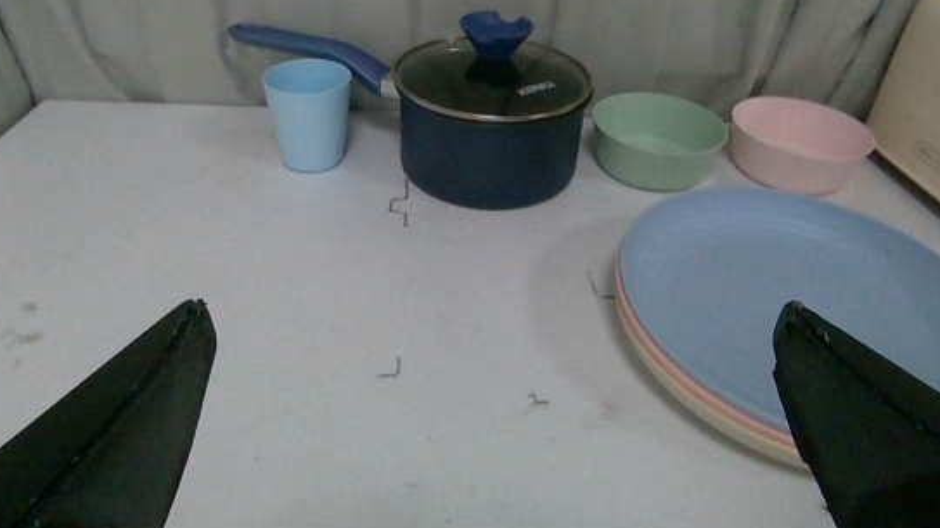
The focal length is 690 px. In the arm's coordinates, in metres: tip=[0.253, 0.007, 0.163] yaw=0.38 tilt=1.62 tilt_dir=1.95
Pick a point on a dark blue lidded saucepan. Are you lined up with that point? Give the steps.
Dark blue lidded saucepan: pixel (490, 127)
Where the gripper would land if lowered straight down: below the image
Offset right in the image ≈ 0.056 m
Offset up in the image ≈ 0.403 m
Image right, in the arm's axes = (cos(yaw), sin(yaw)) = (cos(0.38), sin(0.38)) = (0.929, 0.371)
Image up, in the arm's axes = (-sin(yaw), cos(yaw)) = (-0.371, 0.929)
Move = offset right × image right + offset up × image up = 0.056 × (0.929, 0.371) + 0.403 × (-0.371, 0.929) = (-0.097, 0.395) m
Goal = tip + move = (0.253, 0.007) + (-0.097, 0.395) = (0.156, 0.402) m
Distance to move = √((-0.097)² + 0.395²) = 0.407 m
Lined up (within 0.02 m)? 0.407 ≥ 0.02, so no
